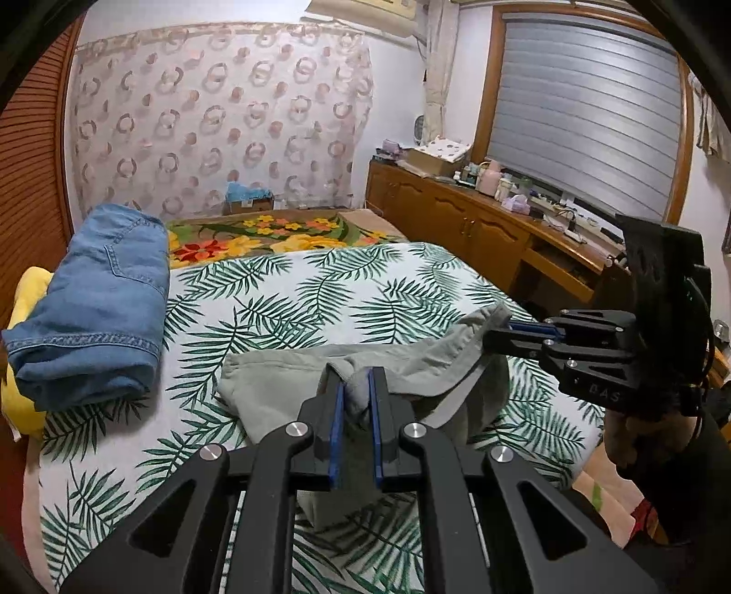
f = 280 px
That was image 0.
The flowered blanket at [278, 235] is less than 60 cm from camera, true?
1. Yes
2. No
2
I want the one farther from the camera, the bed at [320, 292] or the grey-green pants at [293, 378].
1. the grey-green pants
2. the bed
2
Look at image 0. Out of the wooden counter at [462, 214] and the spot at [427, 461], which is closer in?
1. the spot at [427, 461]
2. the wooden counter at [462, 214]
1
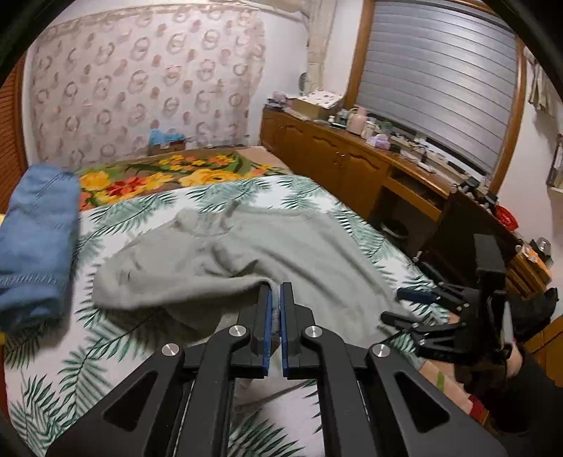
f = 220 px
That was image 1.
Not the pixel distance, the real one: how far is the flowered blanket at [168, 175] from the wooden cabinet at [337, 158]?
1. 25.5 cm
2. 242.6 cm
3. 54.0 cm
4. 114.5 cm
4
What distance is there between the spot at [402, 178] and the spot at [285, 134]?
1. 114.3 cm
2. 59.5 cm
1
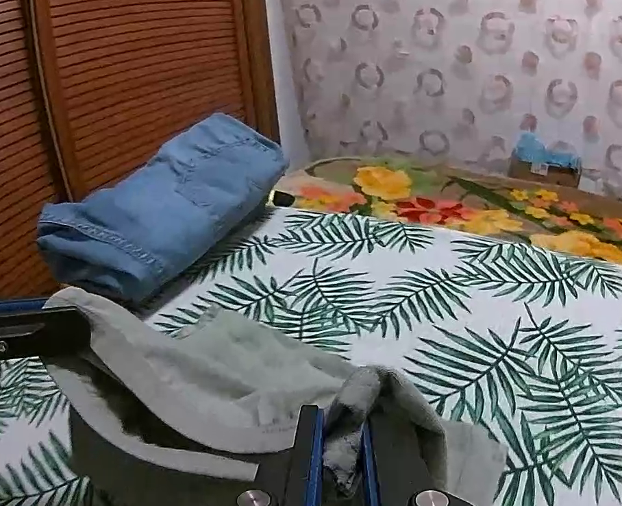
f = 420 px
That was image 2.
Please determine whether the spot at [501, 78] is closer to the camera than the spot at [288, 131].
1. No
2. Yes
2
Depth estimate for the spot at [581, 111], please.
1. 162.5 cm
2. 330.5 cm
1
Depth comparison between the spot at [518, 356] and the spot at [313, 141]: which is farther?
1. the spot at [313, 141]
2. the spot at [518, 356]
1
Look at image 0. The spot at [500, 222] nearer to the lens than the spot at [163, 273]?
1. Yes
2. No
2
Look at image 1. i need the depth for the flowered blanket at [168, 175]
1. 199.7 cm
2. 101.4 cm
2
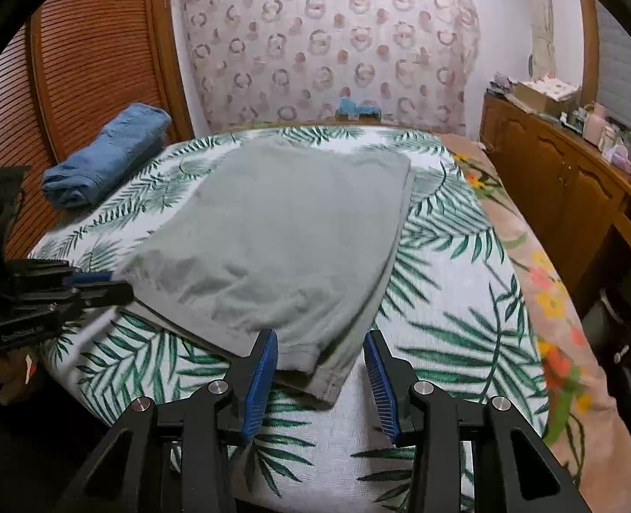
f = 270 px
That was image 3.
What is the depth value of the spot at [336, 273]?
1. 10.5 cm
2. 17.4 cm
2
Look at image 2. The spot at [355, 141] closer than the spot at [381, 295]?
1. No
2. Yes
1
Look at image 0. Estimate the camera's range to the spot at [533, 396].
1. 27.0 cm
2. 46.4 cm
1
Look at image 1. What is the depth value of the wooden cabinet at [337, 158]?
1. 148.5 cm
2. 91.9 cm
1
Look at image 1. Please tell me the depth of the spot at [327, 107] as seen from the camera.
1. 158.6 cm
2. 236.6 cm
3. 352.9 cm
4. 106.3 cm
1
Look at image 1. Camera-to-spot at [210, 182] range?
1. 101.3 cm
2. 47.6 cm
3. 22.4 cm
1
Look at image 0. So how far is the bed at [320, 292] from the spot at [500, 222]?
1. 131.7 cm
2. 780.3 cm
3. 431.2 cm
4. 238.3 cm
1
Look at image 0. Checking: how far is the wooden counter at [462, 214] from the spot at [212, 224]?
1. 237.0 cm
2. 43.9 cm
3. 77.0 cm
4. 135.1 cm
4
